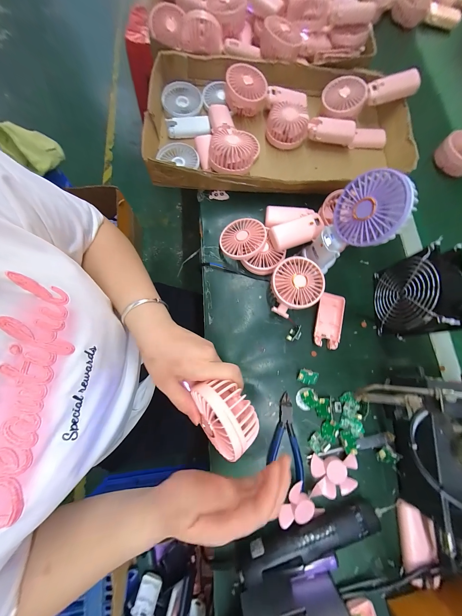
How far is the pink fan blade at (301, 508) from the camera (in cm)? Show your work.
Opposite edges: (279, 526), (311, 499)
Actual size across the view ~ 6.0 cm
Size in pixels = sqrt((311 - 279)**2 + (526 - 499)**2) = 42 px
Focal length ~ 210 px
Distance from the camera = focal length * actual size / size in pixels = 210 * 6.0 / 42 = 30.0 cm
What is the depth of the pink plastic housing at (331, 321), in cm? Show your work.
Opposite edges: (336, 294), (327, 348)
Actual size across the view ~ 9.9 cm
Size in pixels = sqrt((336 - 327)**2 + (348 - 294)**2) = 55 px
Distance from the camera = focal length * actual size / size in pixels = 210 * 9.9 / 55 = 37.8 cm
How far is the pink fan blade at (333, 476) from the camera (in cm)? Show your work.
Opposite edges: (309, 467), (357, 467)
Actual size across the view ~ 7.2 cm
Size in pixels = 357 - 309 = 48 px
Distance from the camera = focal length * actual size / size in pixels = 210 * 7.2 / 48 = 31.5 cm
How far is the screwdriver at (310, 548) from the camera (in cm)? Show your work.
Opposite edges: (241, 567), (376, 514)
Actual size across the view ~ 20.2 cm
Size in pixels = sqrt((376 - 241)**2 + (567 - 514)**2) = 145 px
Distance from the camera = focal length * actual size / size in pixels = 210 * 20.2 / 145 = 29.3 cm
